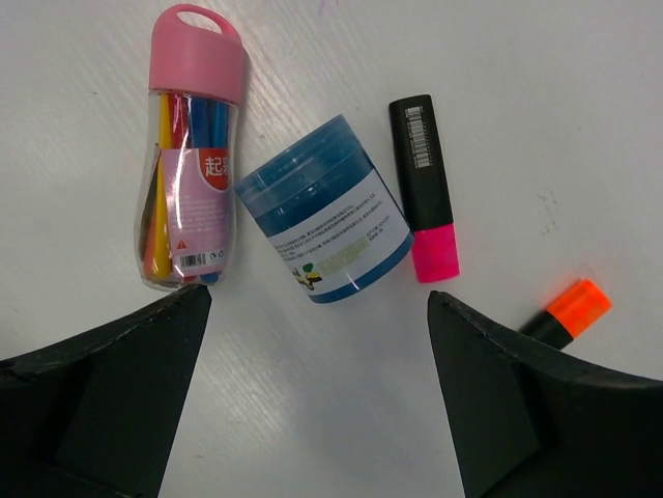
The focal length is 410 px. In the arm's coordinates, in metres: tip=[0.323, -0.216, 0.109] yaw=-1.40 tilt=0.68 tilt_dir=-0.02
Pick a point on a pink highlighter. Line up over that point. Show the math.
Pink highlighter: pixel (418, 149)
Where the gripper would land: (306, 271)
Gap right in the image ≈ 0.064 m
Gap up in the image ≈ 0.056 m
Image right, in the arm's axes = (cos(yaw), sin(yaw)) = (cos(-1.40), sin(-1.40)) = (0.170, -0.985)
Image up, in the arm's axes = (-sin(yaw), cos(yaw)) = (0.985, 0.170)
Move = gap right × image right + gap up × image up = 0.064 × (0.170, -0.985) + 0.056 × (0.985, 0.170) = (0.066, -0.054) m
Target = tip + move = (0.323, -0.216) + (0.066, -0.054) = (0.389, -0.270) m
Distance to move = √(0.066² + (-0.054)²) = 0.085 m
Lined up to begin with (within 0.02 m)? 0.085 ≥ 0.02, so no
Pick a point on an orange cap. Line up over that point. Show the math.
Orange cap: pixel (583, 303)
Where the gripper would land: (306, 271)
Gap right in the image ≈ 0.175 m
Gap up in the image ≈ -0.036 m
Image right, in the arm's axes = (cos(yaw), sin(yaw)) = (cos(-1.40), sin(-1.40)) = (0.170, -0.985)
Image up, in the arm's axes = (-sin(yaw), cos(yaw)) = (0.985, 0.170)
Move = gap right × image right + gap up × image up = 0.175 × (0.170, -0.985) + (-0.036) × (0.985, 0.170) = (-0.006, -0.178) m
Target = tip + move = (0.323, -0.216) + (-0.006, -0.178) = (0.317, -0.394) m
Distance to move = √((-0.006)² + (-0.178)²) = 0.178 m
Lined up to begin with (within 0.02 m)? 0.178 ≥ 0.02, so no
